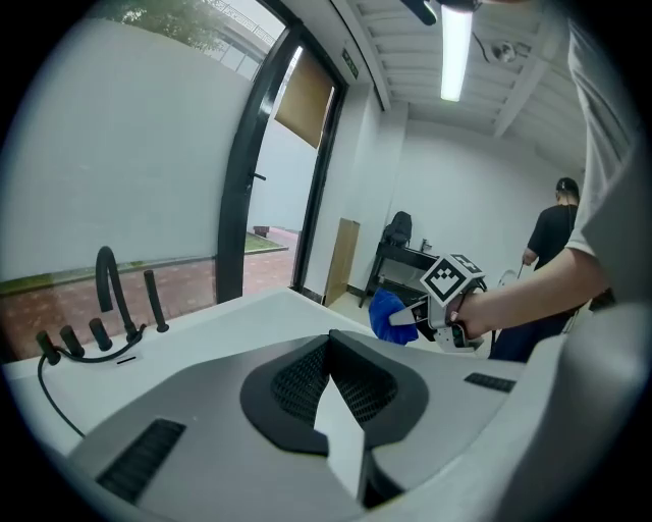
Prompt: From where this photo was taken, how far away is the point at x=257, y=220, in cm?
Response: 105.8 cm

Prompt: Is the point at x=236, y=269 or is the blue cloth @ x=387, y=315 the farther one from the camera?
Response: the point at x=236, y=269

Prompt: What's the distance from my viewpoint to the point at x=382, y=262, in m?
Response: 1.977 m

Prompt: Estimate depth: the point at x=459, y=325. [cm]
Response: 18.5 cm

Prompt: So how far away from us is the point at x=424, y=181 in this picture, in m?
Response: 1.675 m

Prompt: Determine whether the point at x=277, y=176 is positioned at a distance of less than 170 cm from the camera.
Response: yes

